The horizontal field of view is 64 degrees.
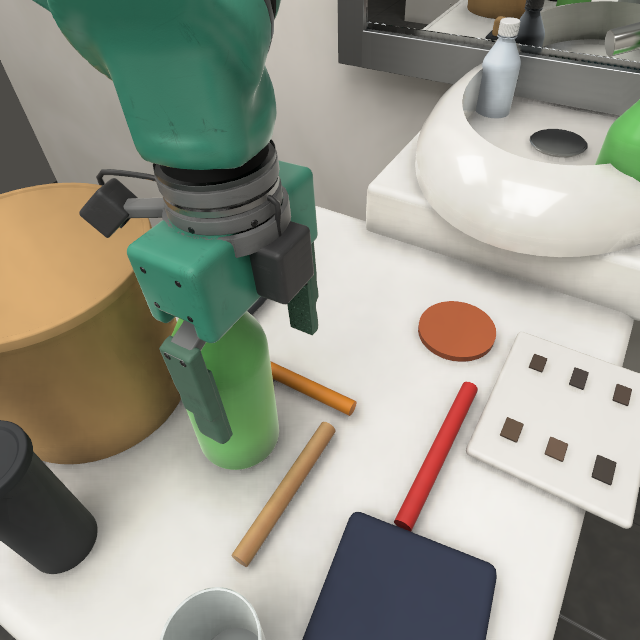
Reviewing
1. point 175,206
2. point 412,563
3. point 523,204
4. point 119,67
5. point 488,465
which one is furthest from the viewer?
point 523,204

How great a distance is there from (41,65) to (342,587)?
5.430 ft

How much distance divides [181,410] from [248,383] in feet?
0.553

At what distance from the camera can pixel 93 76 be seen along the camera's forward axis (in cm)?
138.3

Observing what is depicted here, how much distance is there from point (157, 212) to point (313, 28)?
835mm

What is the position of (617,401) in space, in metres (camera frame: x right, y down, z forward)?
(0.284, 0.078, 0.487)

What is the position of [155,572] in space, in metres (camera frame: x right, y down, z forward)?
(-0.132, 0.203, 0.408)

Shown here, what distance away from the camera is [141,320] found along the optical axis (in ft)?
1.379

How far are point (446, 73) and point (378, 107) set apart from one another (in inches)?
7.70

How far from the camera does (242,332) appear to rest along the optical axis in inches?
14.24

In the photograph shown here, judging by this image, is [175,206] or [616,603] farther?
[616,603]

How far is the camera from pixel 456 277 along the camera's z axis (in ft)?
2.076

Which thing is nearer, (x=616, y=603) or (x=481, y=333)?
(x=481, y=333)

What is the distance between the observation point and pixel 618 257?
546 millimetres

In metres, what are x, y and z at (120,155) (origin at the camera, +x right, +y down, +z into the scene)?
(-0.609, -0.502, 1.554)

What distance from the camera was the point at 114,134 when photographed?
150.2cm

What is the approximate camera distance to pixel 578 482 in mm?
436

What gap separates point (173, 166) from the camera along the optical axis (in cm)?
23.4

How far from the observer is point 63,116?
5.179 ft

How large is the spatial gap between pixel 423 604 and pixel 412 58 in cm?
79.5

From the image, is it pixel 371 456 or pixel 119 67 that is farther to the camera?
pixel 371 456

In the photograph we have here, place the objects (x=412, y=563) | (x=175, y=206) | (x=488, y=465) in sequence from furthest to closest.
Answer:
(x=488, y=465) → (x=412, y=563) → (x=175, y=206)

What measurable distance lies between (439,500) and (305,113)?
0.901m
